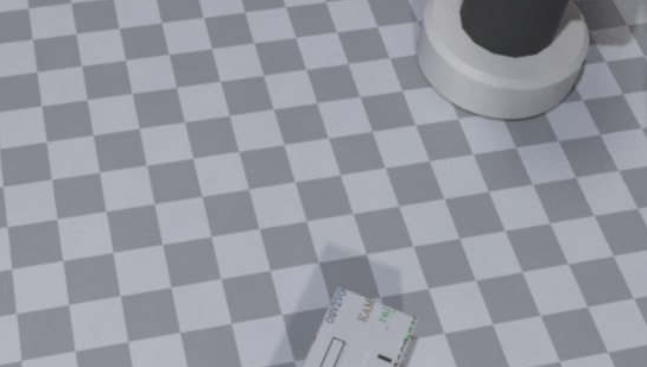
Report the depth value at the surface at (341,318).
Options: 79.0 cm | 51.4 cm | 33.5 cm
51.4 cm
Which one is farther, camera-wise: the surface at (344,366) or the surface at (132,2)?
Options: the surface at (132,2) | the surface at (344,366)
the surface at (132,2)
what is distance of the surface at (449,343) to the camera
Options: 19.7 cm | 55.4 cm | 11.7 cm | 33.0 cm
55.4 cm
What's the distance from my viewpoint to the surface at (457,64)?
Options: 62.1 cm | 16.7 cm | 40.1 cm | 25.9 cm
62.1 cm
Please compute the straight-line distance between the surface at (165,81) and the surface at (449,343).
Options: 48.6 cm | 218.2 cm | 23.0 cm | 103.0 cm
23.0 cm
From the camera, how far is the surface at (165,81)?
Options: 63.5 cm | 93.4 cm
63.5 cm
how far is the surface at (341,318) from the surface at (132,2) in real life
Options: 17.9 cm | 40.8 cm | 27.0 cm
27.0 cm
